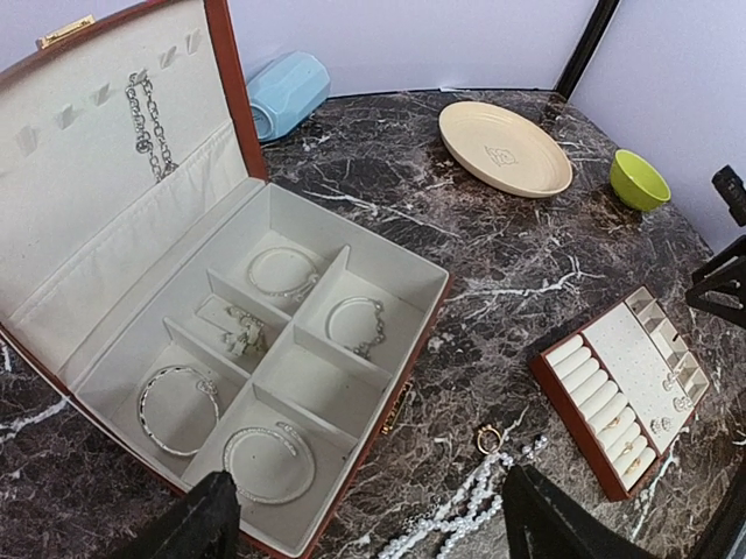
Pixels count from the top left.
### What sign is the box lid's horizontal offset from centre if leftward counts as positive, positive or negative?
Positive

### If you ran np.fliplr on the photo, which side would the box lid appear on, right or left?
Right

